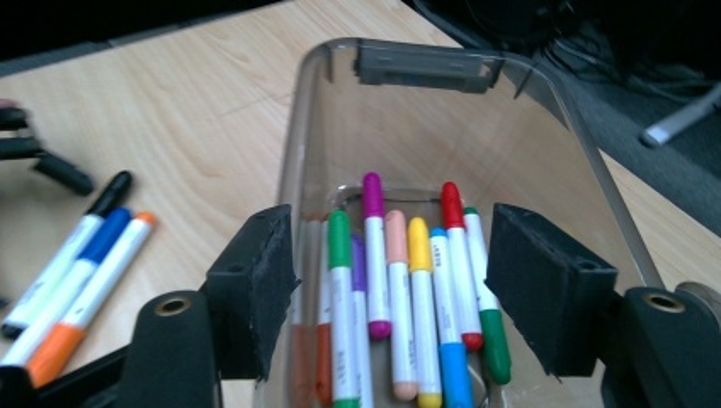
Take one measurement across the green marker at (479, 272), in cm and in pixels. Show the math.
True size ~ 13.1 cm
Edge pixels: (467, 208), (502, 383)
Size in pixels = sqrt((502 - 467)**2 + (383 - 208)**2) = 178 px
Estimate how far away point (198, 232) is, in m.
0.288
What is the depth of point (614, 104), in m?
1.474
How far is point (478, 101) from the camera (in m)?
0.262
